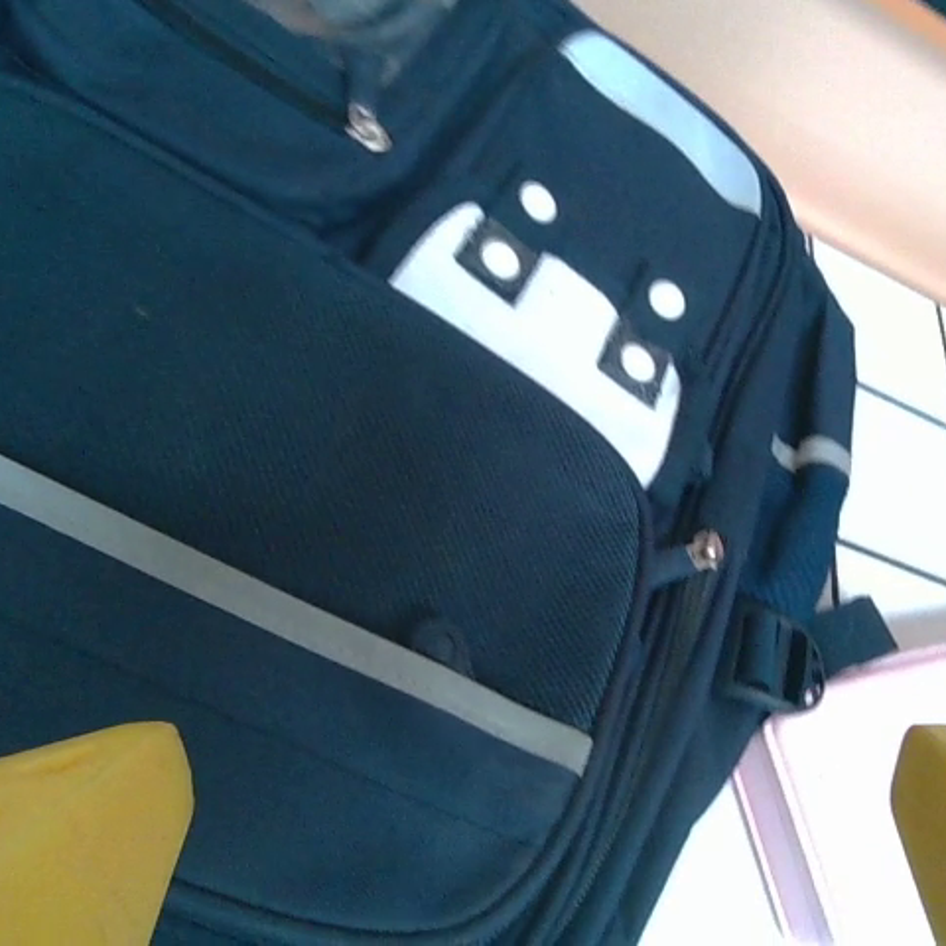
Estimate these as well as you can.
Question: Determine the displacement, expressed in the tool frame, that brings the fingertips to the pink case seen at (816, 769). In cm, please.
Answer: 9.0 centimeters right, 12.3 centimeters down, 11.4 centimeters forward

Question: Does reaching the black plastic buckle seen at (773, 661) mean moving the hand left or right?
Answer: right

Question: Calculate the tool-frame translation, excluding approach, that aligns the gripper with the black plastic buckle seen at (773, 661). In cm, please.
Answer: 7.5 centimeters right, 8.9 centimeters down

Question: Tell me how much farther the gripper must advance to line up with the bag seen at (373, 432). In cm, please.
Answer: roughly 12.2 centimeters

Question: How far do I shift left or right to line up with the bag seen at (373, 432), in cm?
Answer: 4.4 centimeters left

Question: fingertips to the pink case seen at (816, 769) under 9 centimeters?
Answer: no

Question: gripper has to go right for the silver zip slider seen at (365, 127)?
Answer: no

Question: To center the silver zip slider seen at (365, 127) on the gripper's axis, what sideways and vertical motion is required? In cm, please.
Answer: 5.6 centimeters left, 6.2 centimeters up

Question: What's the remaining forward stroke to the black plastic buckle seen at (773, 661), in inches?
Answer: roughly 5.0 inches

